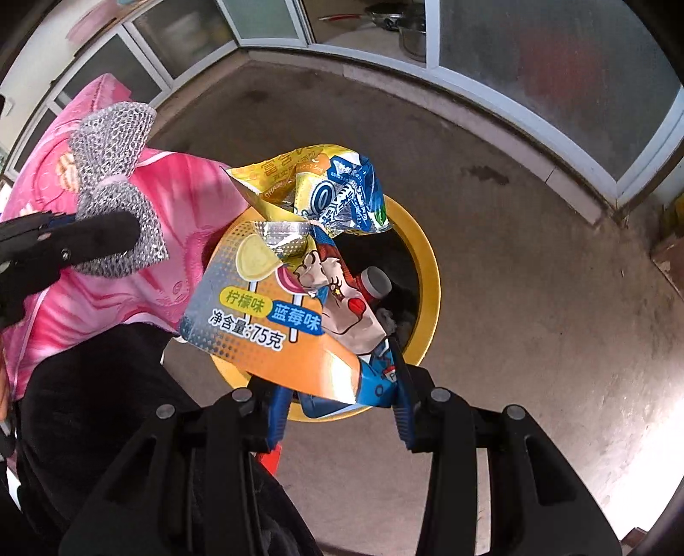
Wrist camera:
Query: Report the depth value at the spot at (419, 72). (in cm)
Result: It's about 55.1 centimetres away.
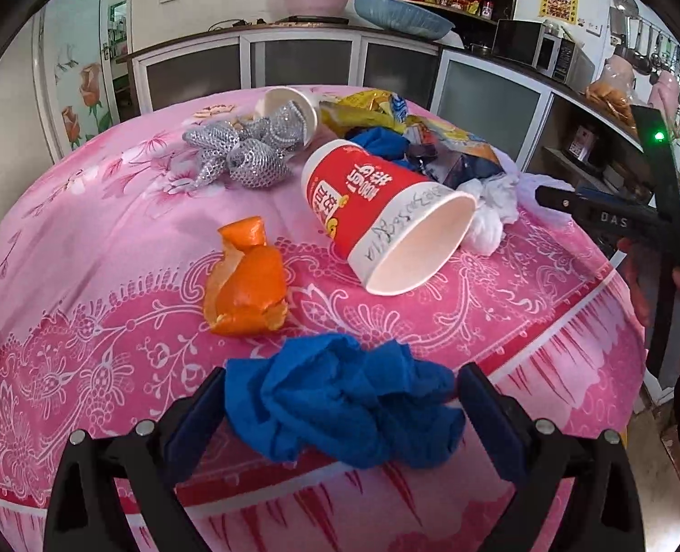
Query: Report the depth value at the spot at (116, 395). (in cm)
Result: It's about 9.4 centimetres away.
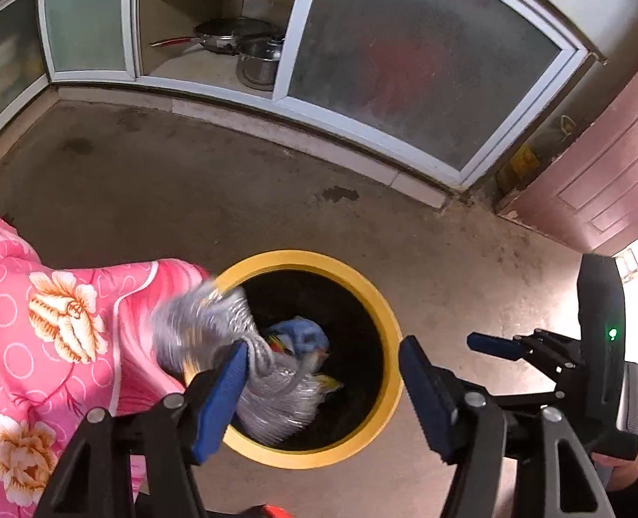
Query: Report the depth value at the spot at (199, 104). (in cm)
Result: It's about 77.6 centimetres away.
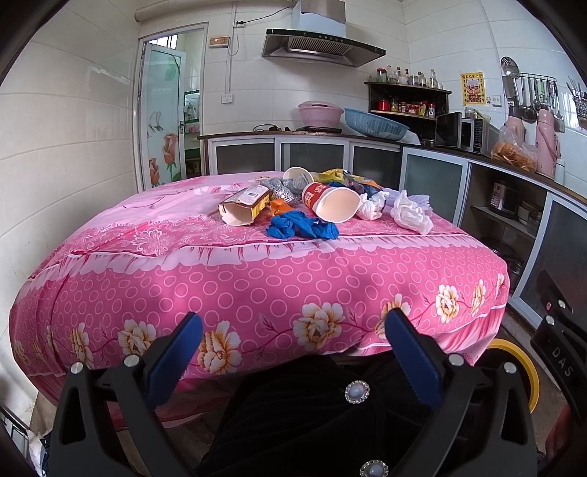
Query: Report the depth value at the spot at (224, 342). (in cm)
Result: It's about 17.5 centimetres away.
